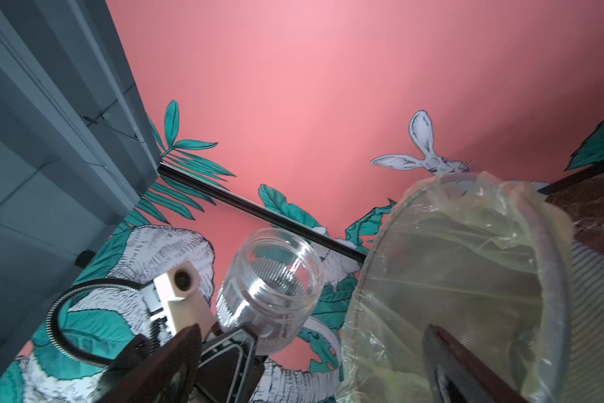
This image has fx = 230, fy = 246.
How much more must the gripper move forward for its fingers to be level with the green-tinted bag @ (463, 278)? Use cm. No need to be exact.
About 21 cm.
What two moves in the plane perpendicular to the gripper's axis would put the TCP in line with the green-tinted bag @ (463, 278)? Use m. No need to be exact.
It's 0.23 m to the right and 0.16 m down.
